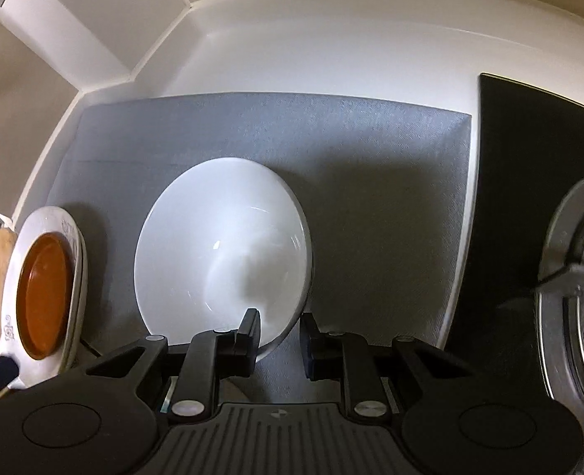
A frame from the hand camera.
1. Estimate depth: pixel 344,243. I need it in centimetres. A rough figure will do.
That's 20 centimetres.
2. What's the camera depth reading for pixel 229,52? I need it in centimetres. A rough figure will do.
I'd say 34 centimetres.
3. Depth check: is pixel 469,212 in front of pixel 80,70 from the camera's point of view? Return a boolean.
true
4. Range to pixel 489,101? I need it in centimetres. A rough figure will do.
20 centimetres or so.
5. Compute the depth of pixel 421,148 in camera coordinates. I need it in centimetres. A rough figure will do.
21 centimetres or so.
